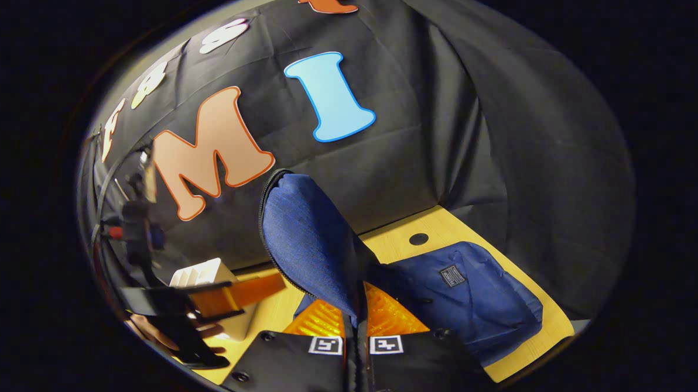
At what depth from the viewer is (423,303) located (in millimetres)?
213

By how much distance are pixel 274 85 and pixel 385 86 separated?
25.5cm

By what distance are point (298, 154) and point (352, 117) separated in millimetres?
155

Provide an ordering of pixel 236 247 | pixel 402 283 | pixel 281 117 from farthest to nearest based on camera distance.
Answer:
pixel 236 247 > pixel 281 117 > pixel 402 283

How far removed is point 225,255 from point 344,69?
712 millimetres

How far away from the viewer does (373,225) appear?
551 mm

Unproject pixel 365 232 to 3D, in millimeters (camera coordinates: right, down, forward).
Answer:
(54, 135, 595)

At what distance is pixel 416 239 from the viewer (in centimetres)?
47.9

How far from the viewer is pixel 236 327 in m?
0.28

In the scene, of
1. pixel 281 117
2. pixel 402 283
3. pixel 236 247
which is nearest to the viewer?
pixel 402 283

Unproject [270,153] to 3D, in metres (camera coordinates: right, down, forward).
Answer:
(-0.182, -0.113, 0.396)

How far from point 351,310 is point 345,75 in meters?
0.46

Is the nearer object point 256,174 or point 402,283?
point 402,283

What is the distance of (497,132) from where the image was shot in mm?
405

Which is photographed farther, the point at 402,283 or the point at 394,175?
the point at 394,175

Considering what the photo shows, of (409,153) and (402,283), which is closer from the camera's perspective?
(402,283)

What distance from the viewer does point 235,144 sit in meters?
0.36

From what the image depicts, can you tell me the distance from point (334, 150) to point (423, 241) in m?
0.35

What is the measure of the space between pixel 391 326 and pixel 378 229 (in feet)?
1.73

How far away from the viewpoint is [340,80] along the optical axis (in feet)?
1.13

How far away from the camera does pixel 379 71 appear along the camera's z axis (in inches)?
13.57

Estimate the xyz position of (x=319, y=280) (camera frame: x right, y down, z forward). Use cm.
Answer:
(-1.5, 4.7, 8.3)

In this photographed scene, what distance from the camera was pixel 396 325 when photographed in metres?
0.07
